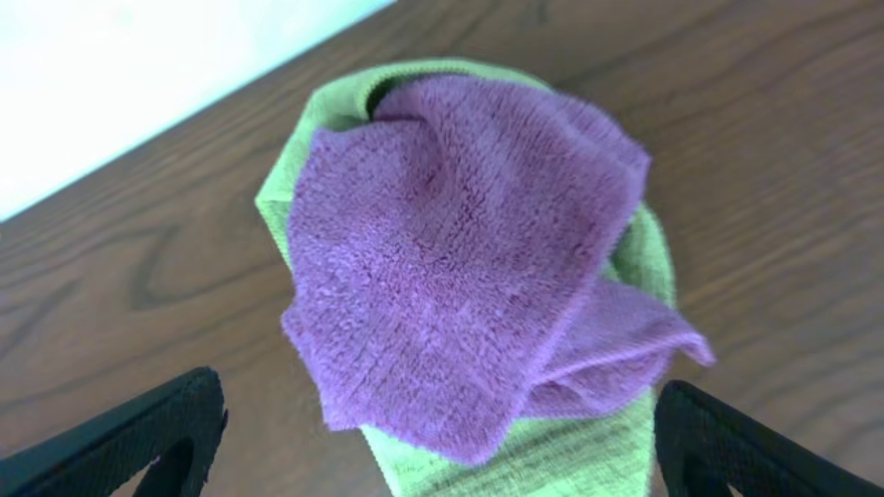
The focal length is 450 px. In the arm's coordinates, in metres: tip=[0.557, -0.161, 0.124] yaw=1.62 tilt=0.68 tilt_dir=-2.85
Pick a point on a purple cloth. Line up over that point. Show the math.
Purple cloth: at (462, 329)
Going straight down, the gripper lands at: (479, 383)
Error right in the image ≈ -0.007 m
Error up in the image ≈ 0.020 m
Image right, in the arm's axes = (cos(yaw), sin(yaw)) = (cos(1.62), sin(1.62)) = (-0.049, 0.999)
Image up, in the arm's axes = (-sin(yaw), cos(yaw)) = (-0.999, -0.049)
Move = error right × image right + error up × image up = -0.007 × (-0.049, 0.999) + 0.020 × (-0.999, -0.049) = (-0.020, -0.008) m
Target = tip + move = (0.557, -0.161) + (-0.020, -0.008) = (0.537, -0.169) m
Distance to move = √((-0.020)² + (-0.008)²) = 0.022 m
Already lined up (within 0.02 m)? 0.022 ≥ 0.02, so no
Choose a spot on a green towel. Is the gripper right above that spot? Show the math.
Green towel: at (584, 456)
Going straight down, the gripper lands at: (479, 383)
Error right in the image ≈ 0.042 m
Error up in the image ≈ -0.031 m
Image right, in the arm's axes = (cos(yaw), sin(yaw)) = (cos(1.62), sin(1.62)) = (-0.049, 0.999)
Image up, in the arm's axes = (-sin(yaw), cos(yaw)) = (-0.999, -0.049)
Move = error right × image right + error up × image up = 0.042 × (-0.049, 0.999) + (-0.031) × (-0.999, -0.049) = (0.029, 0.043) m
Target = tip + move = (0.557, -0.161) + (0.029, 0.043) = (0.586, -0.118) m
Distance to move = √(0.029² + 0.043²) = 0.052 m
Lined up (within 0.02 m)? 0.052 ≥ 0.02, so no
